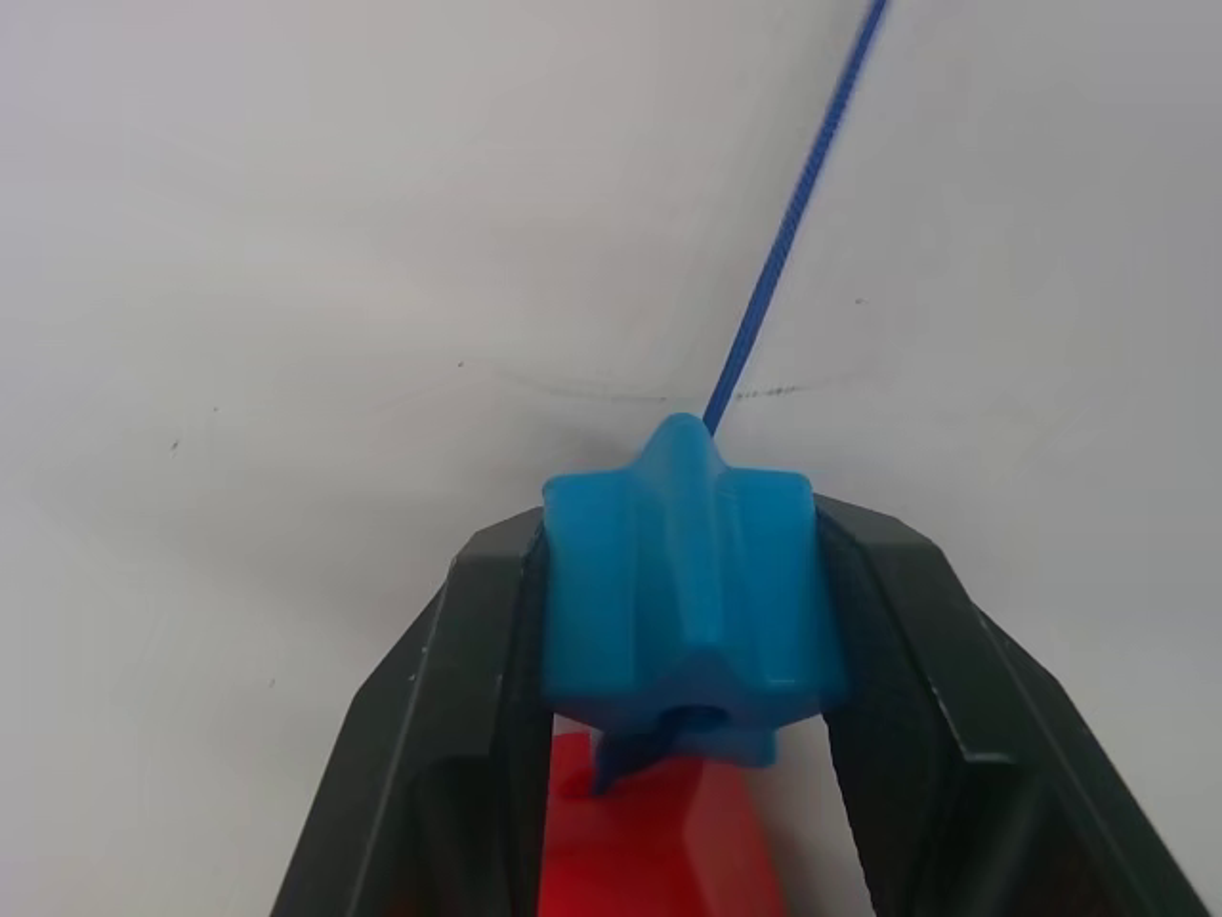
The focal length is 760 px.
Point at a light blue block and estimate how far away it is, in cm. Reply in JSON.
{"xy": [688, 591], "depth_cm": 7.2}
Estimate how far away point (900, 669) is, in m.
0.06
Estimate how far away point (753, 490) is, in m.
0.08
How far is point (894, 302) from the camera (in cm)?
11.5
